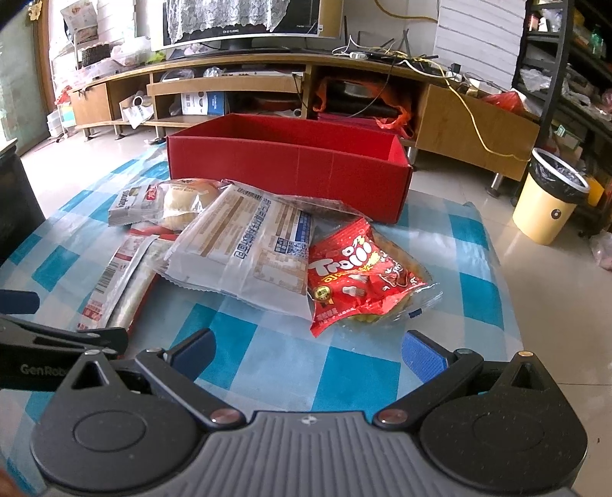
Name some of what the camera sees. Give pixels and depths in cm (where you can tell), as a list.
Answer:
- low wooden TV stand [229,84]: 84.2 cm
- red Trolli bag [359,271]: 18.6 cm
- yellow bin [550,198]

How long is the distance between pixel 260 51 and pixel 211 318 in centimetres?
113.3

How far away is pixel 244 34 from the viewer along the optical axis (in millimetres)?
862

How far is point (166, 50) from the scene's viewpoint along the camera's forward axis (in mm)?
1093

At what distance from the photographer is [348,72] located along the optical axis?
83.4cm

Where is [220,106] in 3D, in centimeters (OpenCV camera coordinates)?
(-35.5, -64.8, 98.8)

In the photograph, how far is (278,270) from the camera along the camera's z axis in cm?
17.8

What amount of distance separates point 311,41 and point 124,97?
1016 mm

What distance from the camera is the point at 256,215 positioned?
0.224 m

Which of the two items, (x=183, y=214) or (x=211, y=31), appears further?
(x=211, y=31)

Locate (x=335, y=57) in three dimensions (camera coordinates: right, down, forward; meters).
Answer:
(0.091, -0.715, 0.780)

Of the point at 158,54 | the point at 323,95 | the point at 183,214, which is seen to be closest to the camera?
the point at 183,214

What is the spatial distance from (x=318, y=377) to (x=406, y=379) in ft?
0.205

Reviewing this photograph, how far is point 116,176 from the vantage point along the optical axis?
1.195 ft

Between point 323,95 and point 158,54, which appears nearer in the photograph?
point 323,95

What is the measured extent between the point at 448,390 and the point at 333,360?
0.134 m

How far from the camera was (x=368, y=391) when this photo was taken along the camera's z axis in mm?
177

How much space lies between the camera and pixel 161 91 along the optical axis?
2.976 feet
